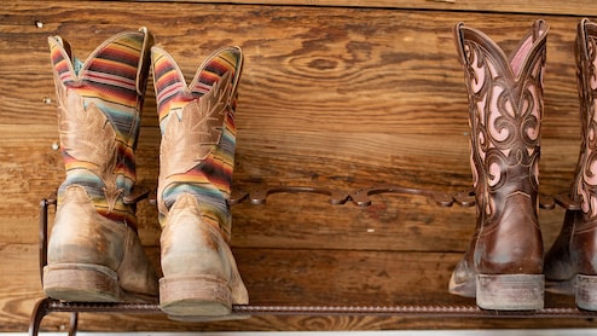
[request] What's the actual width across the pair of tan boots near (111, 180) in feet? Reply in plain English.
[reply] Side to side, the width of the pair of tan boots near (111, 180) is about 0.7 feet.
[request] wondering how long the pair of tan boots near (111, 180) is
In feet, please. Reply in plain English.
[reply] The estimated length of the pair of tan boots near (111, 180) is 1.0 feet.
[request] How far is the pair of tan boots near (111, 180) from where the picture was taken in feet? Reply in plain English.
[reply] The range from the camera to the pair of tan boots near (111, 180) is 4.3 feet.
[request] The metal boot rack near (425, 311) and the boot shaft near (504, 115): distance in feet? Reply in plain English.
[reply] In the real scene, the metal boot rack near (425, 311) and the boot shaft near (504, 115) are separated by 0.8 feet, point to point.
